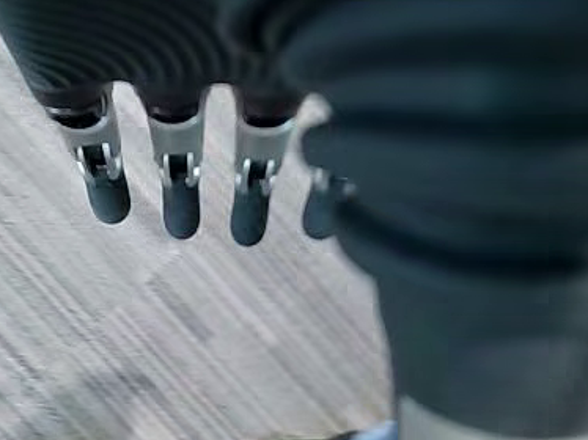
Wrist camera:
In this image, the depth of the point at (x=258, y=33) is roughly 66 millimetres.
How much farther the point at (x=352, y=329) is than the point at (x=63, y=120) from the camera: 551 millimetres.
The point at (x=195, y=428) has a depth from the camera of 555 millimetres.
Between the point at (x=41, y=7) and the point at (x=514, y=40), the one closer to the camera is the point at (x=514, y=40).
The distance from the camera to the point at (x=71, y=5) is 75 millimetres.
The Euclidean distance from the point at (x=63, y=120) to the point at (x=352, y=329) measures 599 millimetres.
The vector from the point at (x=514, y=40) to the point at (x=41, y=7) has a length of 64 millimetres.
